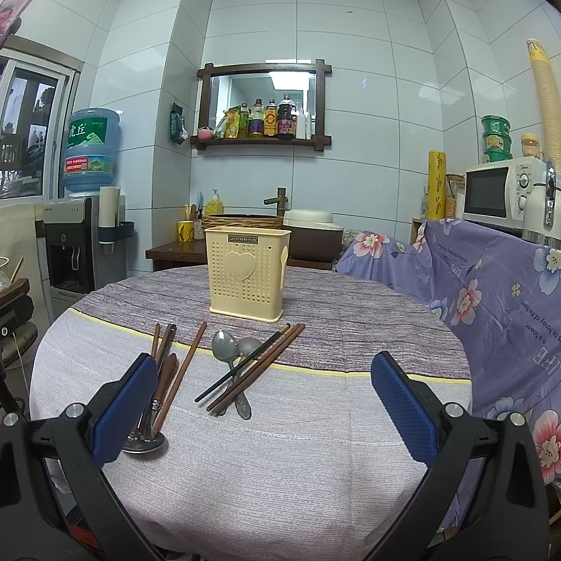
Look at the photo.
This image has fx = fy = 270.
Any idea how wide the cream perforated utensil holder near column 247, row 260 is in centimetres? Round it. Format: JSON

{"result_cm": 14}

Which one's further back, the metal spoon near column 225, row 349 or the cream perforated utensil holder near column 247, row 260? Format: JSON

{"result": "cream perforated utensil holder"}

